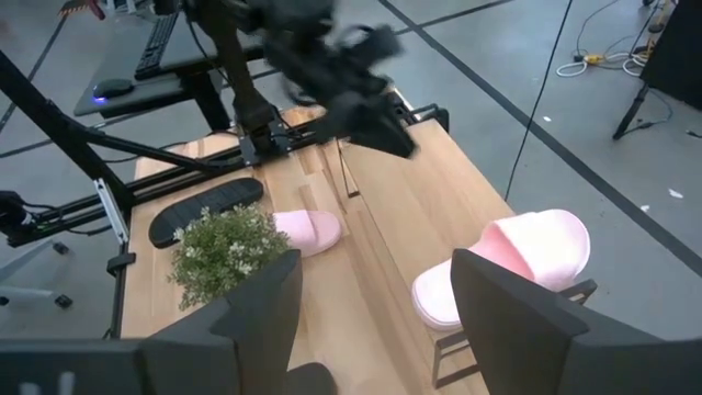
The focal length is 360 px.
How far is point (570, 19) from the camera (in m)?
2.772
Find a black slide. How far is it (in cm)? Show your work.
Position in the image: (237, 192)
Endpoints: (149, 236), (256, 181)
Size in the image = sqrt((256 - 149)**2 + (236 - 181)**2) = 120 px
Actual size ~ 25.0 cm
Depth = focal length * actual size / size in the image = 360 * 25.0 / 120 = 75.0 cm
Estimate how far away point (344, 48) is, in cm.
38.7
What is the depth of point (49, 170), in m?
2.512
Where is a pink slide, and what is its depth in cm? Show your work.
Position in the image: (310, 226)
Endpoints: (306, 211), (310, 254)
Size in the image = sqrt((310 - 306)**2 + (254 - 211)**2) = 43 px
Actual size ~ 9.0 cm
Depth = focal length * actual size / size in the image = 360 * 9.0 / 43 = 75.3 cm
